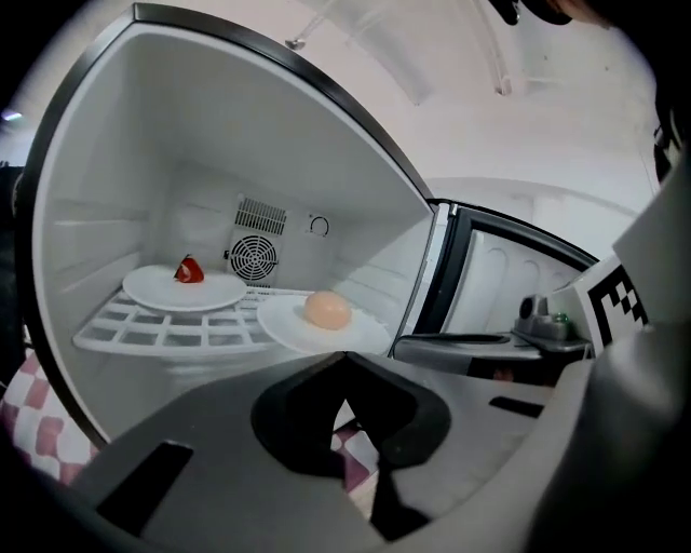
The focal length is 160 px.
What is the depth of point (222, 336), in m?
0.112
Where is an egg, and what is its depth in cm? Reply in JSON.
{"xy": [327, 310], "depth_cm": 16.6}
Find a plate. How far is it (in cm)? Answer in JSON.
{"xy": [217, 296], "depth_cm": 15.6}
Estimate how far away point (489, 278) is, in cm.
19.2
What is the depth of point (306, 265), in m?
0.344
